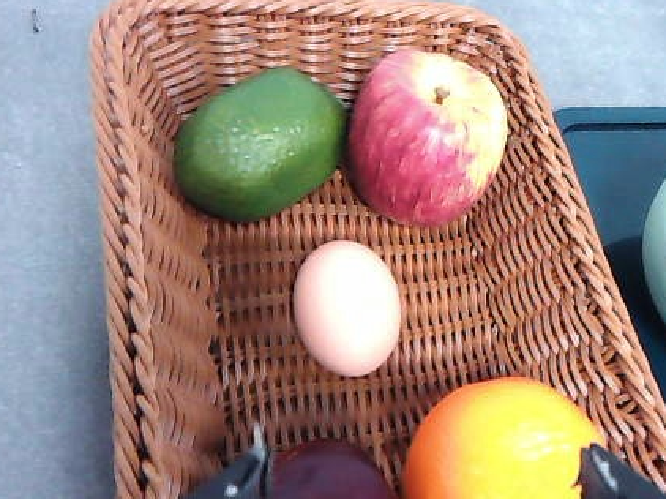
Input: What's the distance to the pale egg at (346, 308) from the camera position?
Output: Estimated at 28.2 cm.
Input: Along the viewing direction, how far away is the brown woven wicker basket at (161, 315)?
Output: The camera is 25.6 cm from the brown woven wicker basket at (161, 315).
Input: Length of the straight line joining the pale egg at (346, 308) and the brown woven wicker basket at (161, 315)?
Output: The distance is about 6.8 cm.
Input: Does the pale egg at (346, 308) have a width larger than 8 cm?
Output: nope
